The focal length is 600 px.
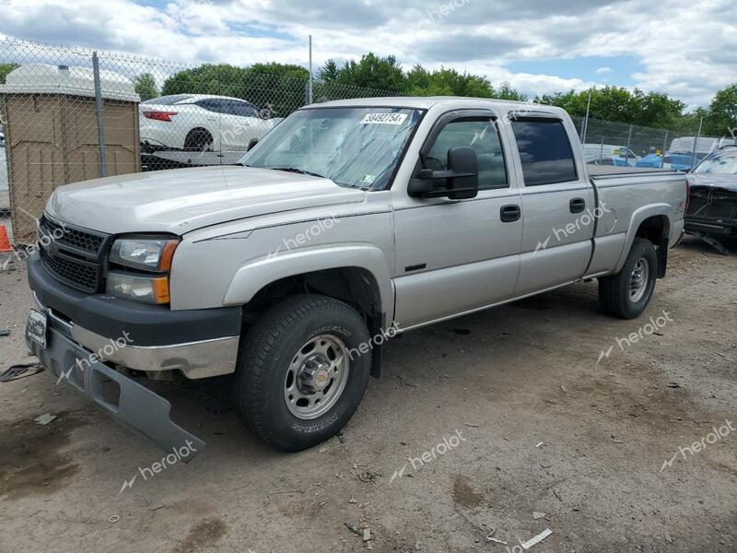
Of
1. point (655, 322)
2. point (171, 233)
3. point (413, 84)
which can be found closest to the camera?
point (171, 233)

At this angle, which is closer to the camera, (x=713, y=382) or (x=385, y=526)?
(x=385, y=526)

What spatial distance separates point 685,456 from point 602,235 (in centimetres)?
222

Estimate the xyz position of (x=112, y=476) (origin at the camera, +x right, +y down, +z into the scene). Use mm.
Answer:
(-1329, 1041, 3098)

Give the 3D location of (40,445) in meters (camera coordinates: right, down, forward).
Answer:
(-1.84, 0.95, 3.35)

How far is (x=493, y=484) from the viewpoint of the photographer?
3.16 metres

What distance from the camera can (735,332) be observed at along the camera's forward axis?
5.92 m

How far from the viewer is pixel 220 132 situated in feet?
34.7

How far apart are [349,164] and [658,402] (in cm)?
275

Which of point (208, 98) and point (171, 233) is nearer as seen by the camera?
point (171, 233)

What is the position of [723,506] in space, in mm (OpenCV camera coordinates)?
(1818, 1176, 3051)

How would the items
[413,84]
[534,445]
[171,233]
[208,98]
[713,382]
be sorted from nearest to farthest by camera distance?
[171,233] < [534,445] < [713,382] < [208,98] < [413,84]

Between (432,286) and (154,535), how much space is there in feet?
6.85

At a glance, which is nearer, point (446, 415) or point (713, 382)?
point (446, 415)

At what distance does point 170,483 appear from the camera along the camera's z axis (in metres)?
3.08

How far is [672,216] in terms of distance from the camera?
6078 mm

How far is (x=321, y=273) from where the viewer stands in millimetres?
3477

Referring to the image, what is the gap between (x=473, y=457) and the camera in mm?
3414

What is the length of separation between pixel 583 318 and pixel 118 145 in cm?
576

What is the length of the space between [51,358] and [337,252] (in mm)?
1615

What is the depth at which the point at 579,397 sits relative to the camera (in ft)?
14.0

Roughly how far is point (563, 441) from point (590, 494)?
54 centimetres

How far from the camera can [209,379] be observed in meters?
4.12
